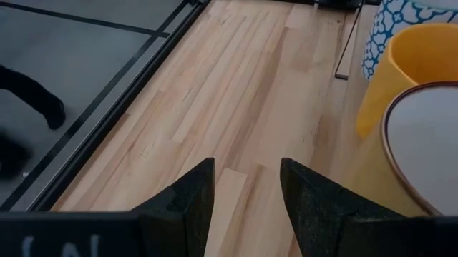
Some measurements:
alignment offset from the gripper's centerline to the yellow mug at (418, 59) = 6.3in right, 1.8in up
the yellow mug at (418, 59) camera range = 8.2in
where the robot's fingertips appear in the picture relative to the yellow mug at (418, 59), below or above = below
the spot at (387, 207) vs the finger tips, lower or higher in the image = lower
